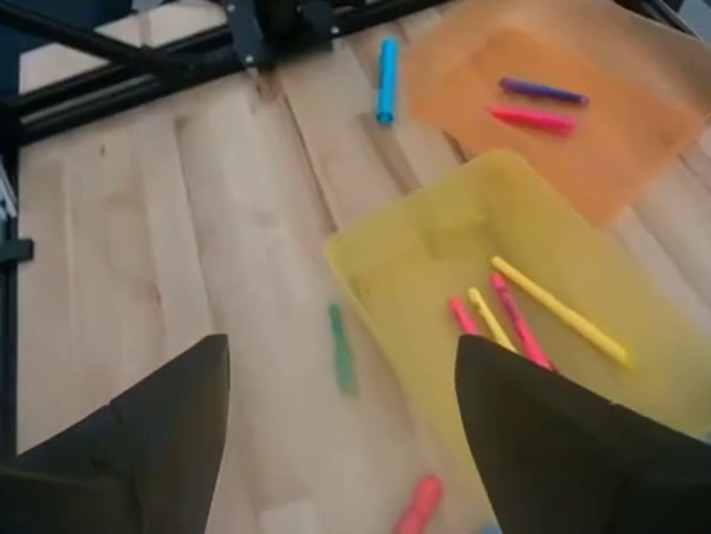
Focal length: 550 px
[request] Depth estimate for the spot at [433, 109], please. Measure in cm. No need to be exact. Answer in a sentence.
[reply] In this image, the depth of the spot at [433, 109] is roughly 59 centimetres.
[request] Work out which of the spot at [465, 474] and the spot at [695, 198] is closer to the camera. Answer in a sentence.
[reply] Between the spot at [465, 474] and the spot at [695, 198], the one that comes first in depth is the spot at [465, 474].
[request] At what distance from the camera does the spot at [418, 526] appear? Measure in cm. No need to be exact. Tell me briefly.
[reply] The spot at [418, 526] is at a depth of 39 centimetres.
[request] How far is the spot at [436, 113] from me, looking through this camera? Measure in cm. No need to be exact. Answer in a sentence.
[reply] Along the camera's viewing axis, the spot at [436, 113] is 59 centimetres out.
